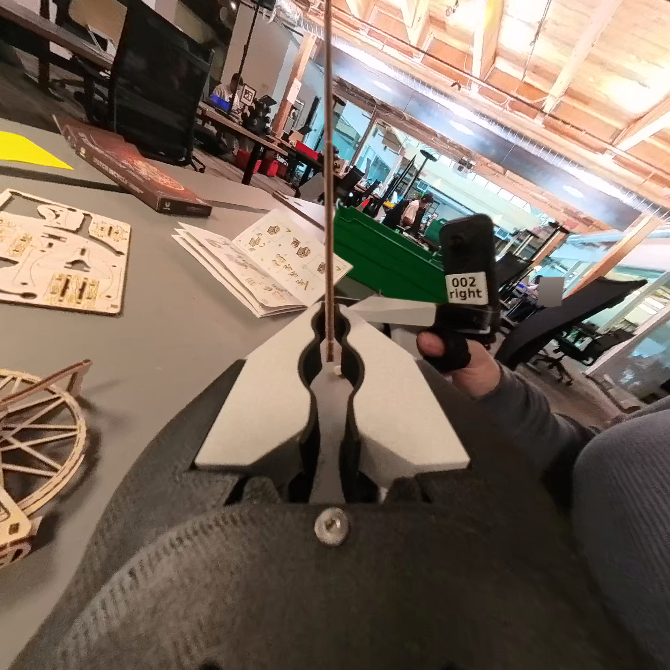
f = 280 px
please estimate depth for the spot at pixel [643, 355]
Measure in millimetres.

Maybe 4975mm.

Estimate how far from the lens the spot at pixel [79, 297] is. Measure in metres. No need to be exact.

0.20m.

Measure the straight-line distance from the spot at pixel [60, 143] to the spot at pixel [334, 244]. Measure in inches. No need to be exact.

It comes to 16in.

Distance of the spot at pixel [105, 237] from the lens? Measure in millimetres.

I'd estimate 268mm.

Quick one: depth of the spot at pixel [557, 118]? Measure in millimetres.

Roughly 4288mm.

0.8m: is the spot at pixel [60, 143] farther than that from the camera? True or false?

false

